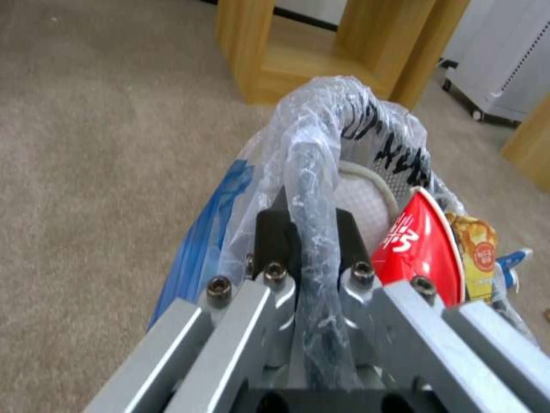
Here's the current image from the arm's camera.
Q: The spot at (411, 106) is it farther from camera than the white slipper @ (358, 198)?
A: Yep.
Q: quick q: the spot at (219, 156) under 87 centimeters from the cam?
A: Yep.
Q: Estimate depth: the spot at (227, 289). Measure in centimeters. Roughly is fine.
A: 9 centimeters.
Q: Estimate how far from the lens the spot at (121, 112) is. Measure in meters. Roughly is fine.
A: 0.61 meters.
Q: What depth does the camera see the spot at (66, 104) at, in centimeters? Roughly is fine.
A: 57 centimeters.
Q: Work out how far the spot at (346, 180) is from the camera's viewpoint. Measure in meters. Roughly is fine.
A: 0.17 meters.
